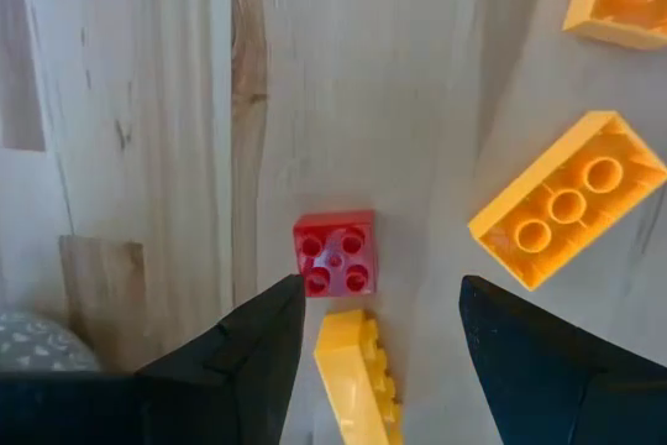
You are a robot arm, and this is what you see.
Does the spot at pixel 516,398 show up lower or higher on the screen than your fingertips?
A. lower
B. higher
A

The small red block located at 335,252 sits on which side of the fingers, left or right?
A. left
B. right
A

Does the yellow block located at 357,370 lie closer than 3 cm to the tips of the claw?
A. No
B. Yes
A

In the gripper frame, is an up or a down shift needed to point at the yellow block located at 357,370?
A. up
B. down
B

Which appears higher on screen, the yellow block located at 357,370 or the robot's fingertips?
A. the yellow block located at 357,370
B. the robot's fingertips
B

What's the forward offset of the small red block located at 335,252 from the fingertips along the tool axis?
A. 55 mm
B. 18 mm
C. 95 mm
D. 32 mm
A

